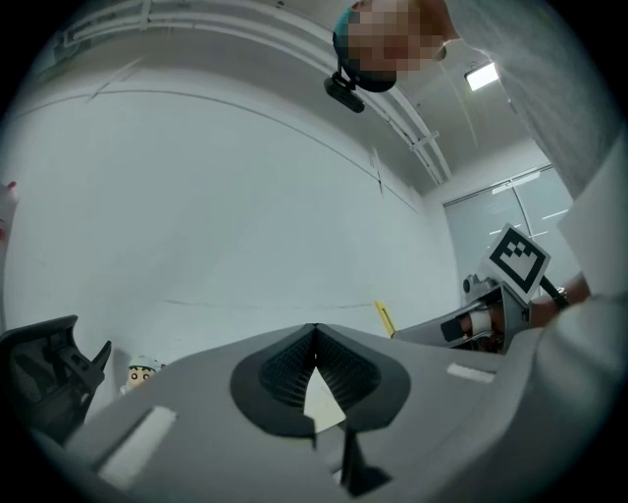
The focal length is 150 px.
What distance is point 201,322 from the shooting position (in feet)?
1.291

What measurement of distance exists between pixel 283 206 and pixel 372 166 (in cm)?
106.7

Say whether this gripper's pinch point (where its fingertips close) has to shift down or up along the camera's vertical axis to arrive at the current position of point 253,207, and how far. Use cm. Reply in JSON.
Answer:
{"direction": "up", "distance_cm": 23.8}

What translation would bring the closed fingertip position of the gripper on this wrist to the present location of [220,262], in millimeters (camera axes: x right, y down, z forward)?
(-337, -18, 358)

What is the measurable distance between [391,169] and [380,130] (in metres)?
0.615

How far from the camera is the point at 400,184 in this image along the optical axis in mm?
1504

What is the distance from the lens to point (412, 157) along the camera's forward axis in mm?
1745

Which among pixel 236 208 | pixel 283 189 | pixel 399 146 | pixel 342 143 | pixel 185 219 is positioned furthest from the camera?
pixel 399 146

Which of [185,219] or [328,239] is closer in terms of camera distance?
[185,219]

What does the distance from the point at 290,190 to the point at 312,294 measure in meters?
0.505

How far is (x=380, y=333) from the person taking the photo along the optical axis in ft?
2.751

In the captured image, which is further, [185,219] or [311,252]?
[311,252]

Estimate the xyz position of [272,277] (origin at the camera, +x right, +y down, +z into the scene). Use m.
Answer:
(-0.164, 0.098, 0.562)

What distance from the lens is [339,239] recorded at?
791mm

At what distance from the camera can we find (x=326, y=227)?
76.1 cm

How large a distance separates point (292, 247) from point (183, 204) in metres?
0.465

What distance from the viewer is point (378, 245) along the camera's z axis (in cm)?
98.3

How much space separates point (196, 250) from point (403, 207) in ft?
5.612

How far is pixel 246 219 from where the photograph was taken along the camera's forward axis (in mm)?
548

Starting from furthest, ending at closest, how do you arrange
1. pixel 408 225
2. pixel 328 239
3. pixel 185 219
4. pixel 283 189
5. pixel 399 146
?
pixel 399 146
pixel 408 225
pixel 328 239
pixel 283 189
pixel 185 219

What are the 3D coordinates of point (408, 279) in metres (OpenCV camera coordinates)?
(0.824, 0.235, 1.154)

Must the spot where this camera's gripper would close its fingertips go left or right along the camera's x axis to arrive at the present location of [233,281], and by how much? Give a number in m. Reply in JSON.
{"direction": "left", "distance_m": 0.295}

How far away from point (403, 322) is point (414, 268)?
21.23 inches

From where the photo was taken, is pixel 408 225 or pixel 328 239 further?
pixel 408 225

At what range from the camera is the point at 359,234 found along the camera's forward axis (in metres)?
0.896

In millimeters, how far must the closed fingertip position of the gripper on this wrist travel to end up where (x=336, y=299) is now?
628

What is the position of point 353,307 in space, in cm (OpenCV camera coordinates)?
(21.3, 30.0, 75.7)
